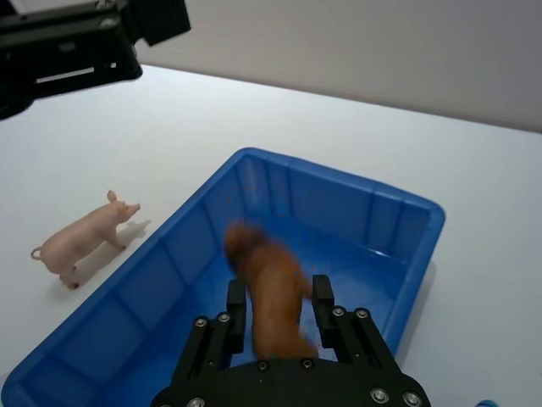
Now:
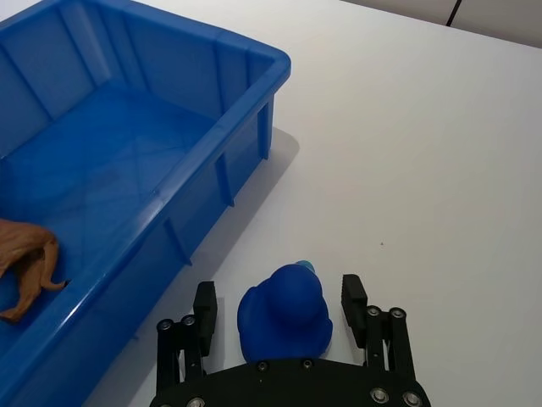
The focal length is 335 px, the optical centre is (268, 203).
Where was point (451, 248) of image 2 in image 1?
out of view
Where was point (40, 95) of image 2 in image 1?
[216, 231]
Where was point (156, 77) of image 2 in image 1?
[303, 209]
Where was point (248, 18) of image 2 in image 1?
[356, 138]
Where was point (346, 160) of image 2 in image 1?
[483, 281]
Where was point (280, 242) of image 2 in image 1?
[443, 369]
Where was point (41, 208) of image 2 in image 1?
hidden
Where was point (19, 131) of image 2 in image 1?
[202, 262]
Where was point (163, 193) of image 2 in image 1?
hidden
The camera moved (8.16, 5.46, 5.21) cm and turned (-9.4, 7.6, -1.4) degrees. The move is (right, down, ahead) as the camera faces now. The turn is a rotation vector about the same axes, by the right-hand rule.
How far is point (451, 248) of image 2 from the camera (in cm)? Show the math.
Same point in image 1: out of view, so can't triangulate
Depth by eye ≈ 21.5 cm
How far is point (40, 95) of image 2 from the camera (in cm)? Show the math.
Same point in image 1: (216, 231)
Lens distortion: small
Without the rotation = (216, 231) rotated by (9.4, -7.6, 1.4) degrees = (169, 174)
Shift in x = 169 - 40 = 129 px
Pixels from centre = 169 - 268 = -99 px
Depth = (focal length · move right - pixels from centre · move ahead) / shift = (335 · 8.16 - (-99) · 5.21) / 129 = (2733.6 - (-515.79)) / 129 = 3249.39 / 129 = 25.2 cm
